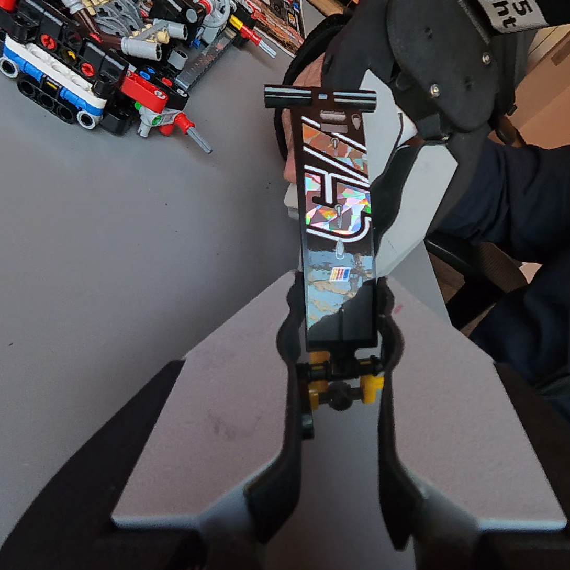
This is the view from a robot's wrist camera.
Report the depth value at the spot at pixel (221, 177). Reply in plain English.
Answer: The estimated depth of the spot at pixel (221, 177) from the camera is 25.5 cm.
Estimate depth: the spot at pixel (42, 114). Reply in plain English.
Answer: The spot at pixel (42, 114) sits 20.7 cm from the camera.
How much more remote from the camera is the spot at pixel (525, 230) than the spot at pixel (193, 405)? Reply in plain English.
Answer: The extra depth of the spot at pixel (525, 230) over the spot at pixel (193, 405) is 36.3 cm.
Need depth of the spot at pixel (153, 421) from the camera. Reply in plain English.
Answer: Along the camera's viewing axis, the spot at pixel (153, 421) is 8.2 cm out.
